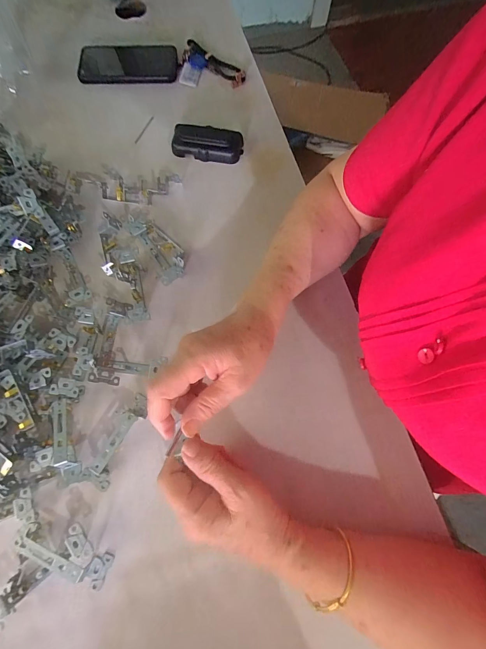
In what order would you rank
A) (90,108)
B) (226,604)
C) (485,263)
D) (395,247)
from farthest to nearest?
(90,108) → (226,604) → (395,247) → (485,263)

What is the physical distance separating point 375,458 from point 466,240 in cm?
25.4

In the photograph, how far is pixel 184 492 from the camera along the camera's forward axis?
0.254m

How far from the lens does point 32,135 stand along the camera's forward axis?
0.462 metres

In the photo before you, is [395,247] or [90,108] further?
[90,108]

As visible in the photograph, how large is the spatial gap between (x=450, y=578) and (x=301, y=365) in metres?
0.238

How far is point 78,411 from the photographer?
1.146 ft

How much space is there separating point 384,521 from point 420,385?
180 mm

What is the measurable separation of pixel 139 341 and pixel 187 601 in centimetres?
28.2

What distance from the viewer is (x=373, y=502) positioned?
321 millimetres

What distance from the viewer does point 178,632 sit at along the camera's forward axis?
292mm

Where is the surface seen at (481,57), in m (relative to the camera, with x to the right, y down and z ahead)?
(0.149, -0.166, 0.184)

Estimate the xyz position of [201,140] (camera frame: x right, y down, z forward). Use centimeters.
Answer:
(-6.3, -27.9, 44.9)

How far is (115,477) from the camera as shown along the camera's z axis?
331 millimetres

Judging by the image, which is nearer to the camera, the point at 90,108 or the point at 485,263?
the point at 485,263

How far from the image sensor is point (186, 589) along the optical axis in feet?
0.996

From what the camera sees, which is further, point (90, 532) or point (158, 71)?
point (158, 71)

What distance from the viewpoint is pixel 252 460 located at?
0.333m

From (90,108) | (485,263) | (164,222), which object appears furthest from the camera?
(90,108)

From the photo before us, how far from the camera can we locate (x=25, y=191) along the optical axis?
0.358m

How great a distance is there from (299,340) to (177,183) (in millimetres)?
298

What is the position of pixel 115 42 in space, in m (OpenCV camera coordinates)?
(-0.228, -0.506, 0.529)

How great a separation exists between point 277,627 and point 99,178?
608 mm
